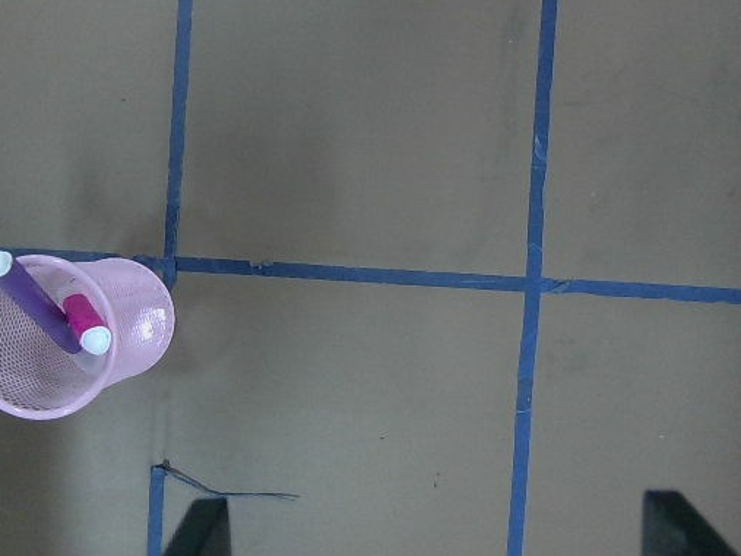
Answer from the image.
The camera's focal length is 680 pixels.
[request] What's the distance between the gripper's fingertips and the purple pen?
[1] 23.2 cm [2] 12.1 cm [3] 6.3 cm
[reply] 1
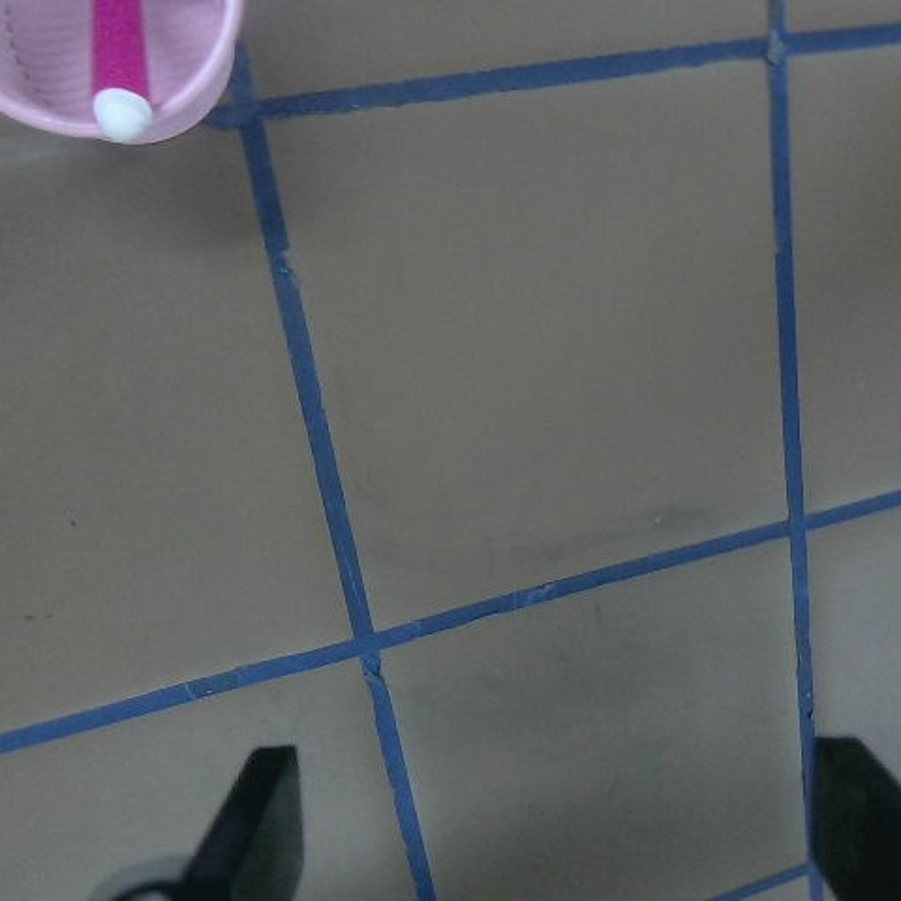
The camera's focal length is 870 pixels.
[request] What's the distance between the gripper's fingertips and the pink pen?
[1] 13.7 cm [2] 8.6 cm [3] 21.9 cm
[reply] 3
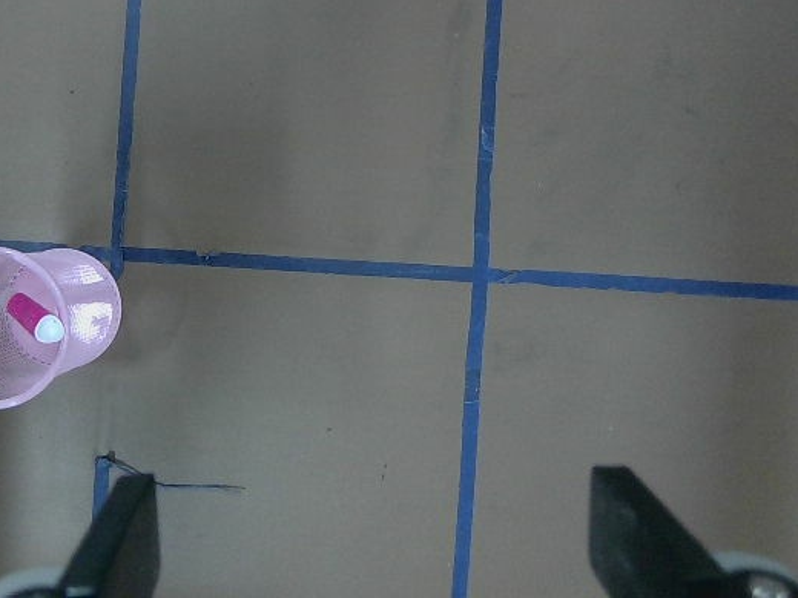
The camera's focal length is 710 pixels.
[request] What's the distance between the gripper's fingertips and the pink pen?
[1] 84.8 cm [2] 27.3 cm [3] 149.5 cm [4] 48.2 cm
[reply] 2
